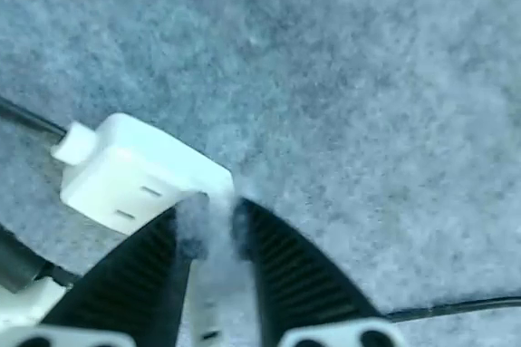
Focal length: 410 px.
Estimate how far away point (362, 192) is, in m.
0.14
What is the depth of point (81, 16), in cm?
11.3
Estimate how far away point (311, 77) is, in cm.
12.3
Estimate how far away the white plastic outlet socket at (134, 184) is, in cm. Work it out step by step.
Physical size: about 3.5 cm
Opposite edges: (110, 227), (165, 132)
Size in pixels = sqrt((165 - 110)^2 + (227 - 132)^2) = 110 px
Distance from the camera = focal length * physical size / size in pixels = 410 * 3.5 / 110 = 13.0 cm
